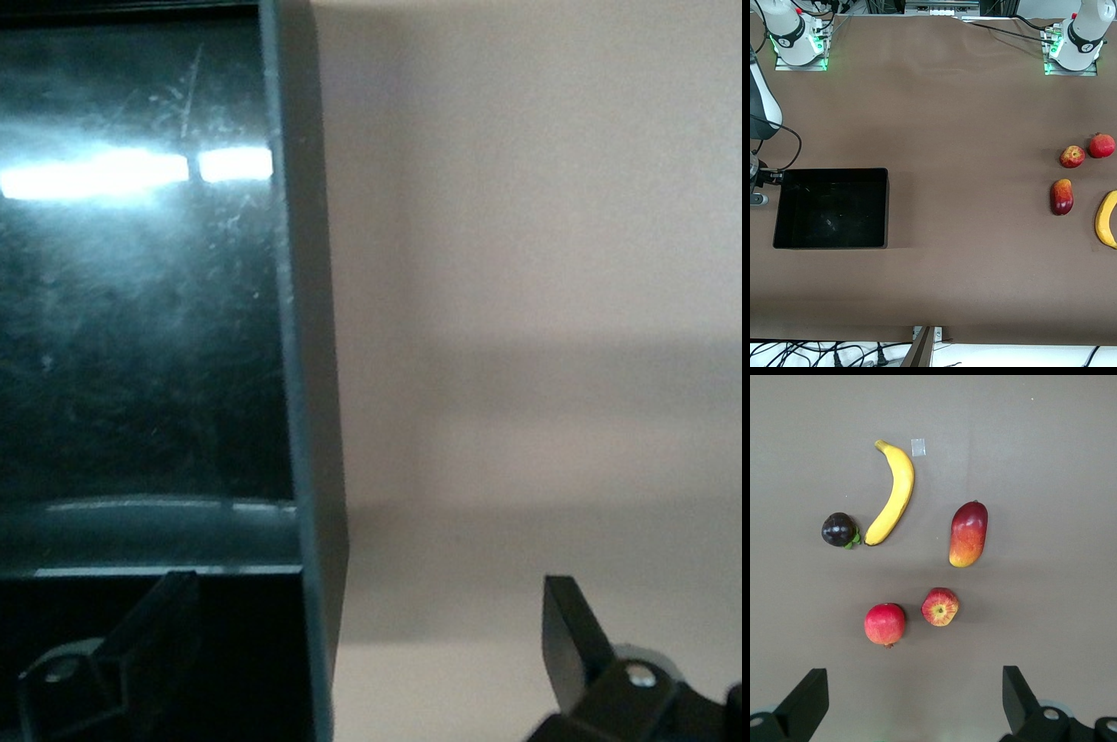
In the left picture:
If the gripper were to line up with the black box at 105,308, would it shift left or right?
Left!
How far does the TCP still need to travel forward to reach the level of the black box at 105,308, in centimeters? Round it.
Roughly 8 centimeters.
